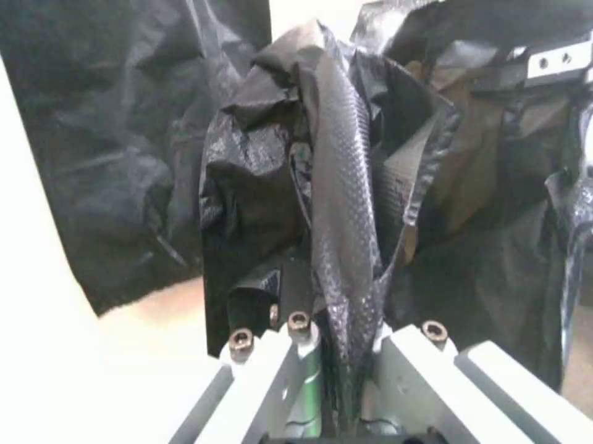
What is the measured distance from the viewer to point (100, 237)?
0.30 meters

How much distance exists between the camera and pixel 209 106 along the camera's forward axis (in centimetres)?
33.6

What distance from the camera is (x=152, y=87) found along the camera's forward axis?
0.31m

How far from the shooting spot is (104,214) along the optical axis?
30.1 cm

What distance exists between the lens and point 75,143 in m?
0.28

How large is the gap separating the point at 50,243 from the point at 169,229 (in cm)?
12.7

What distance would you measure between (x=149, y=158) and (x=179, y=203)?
0.155ft

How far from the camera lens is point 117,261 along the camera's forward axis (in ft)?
1.05

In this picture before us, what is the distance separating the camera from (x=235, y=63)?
0.35 metres

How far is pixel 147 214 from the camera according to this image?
32.3cm

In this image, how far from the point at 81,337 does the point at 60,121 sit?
8.15 inches

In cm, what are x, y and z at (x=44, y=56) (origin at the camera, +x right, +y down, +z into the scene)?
(-21.8, -11.1, 25.9)

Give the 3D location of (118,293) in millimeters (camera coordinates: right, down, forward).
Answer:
(-197, 56, 332)

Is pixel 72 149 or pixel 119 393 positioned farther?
pixel 119 393

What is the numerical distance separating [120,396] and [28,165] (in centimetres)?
25.6

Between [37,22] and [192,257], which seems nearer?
[37,22]

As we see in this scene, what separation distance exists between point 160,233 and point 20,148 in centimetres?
14.3

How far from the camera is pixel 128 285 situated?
1.095 ft

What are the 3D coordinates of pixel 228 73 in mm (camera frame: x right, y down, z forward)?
(-78, -132, 346)

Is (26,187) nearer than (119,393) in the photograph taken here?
Yes

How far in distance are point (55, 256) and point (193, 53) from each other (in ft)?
0.75
